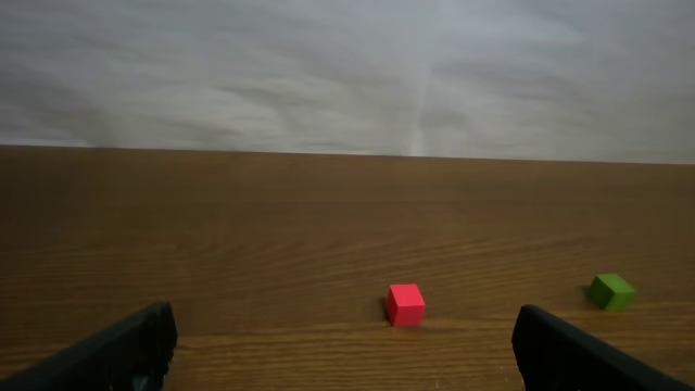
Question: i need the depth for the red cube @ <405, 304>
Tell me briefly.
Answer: About 12.2 in from the camera.

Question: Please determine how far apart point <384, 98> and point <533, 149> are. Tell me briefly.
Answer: Somewhere around 13.1 in.

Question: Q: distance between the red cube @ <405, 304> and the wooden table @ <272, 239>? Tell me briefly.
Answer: Looks like 7.0 in.

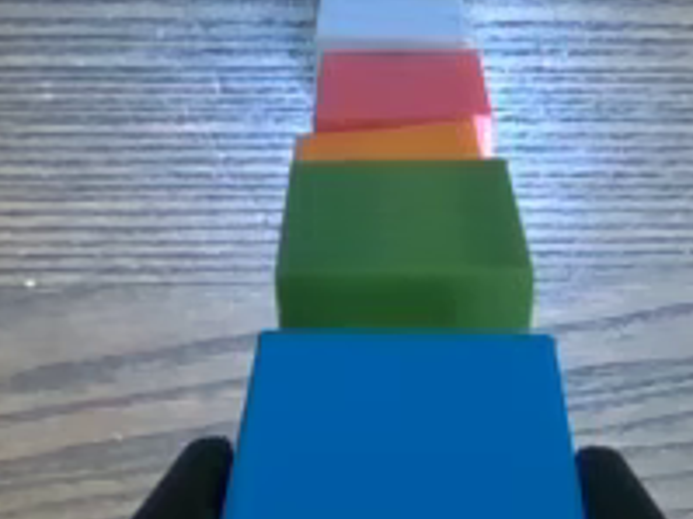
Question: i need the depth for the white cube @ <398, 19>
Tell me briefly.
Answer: About 7.5 in from the camera.

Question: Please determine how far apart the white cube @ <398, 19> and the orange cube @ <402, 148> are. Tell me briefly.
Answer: Somewhere around 2.1 in.

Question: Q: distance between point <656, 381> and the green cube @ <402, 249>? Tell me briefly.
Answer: Looks like 5.6 in.

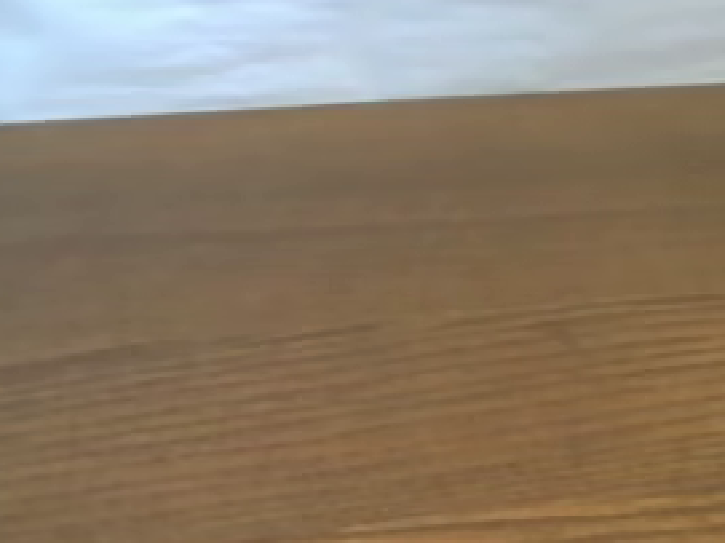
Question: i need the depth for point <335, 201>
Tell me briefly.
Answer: About 20.0 in from the camera.

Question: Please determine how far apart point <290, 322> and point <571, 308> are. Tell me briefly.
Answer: Somewhere around 5.2 in.

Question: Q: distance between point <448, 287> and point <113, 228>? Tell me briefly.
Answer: Looks like 7.4 in.

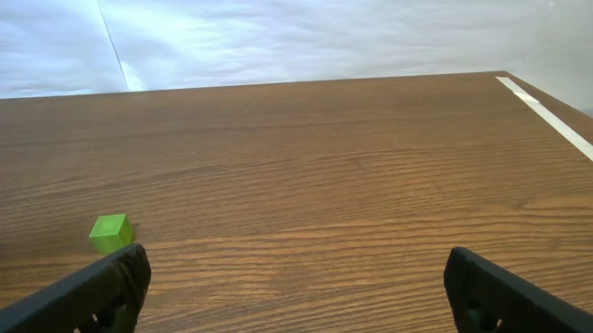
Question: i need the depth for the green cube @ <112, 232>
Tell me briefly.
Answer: About 11.3 in from the camera.

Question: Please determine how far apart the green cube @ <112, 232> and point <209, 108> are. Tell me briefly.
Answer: Somewhere around 11.5 in.

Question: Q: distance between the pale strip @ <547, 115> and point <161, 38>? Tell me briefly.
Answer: Looks like 26.5 in.

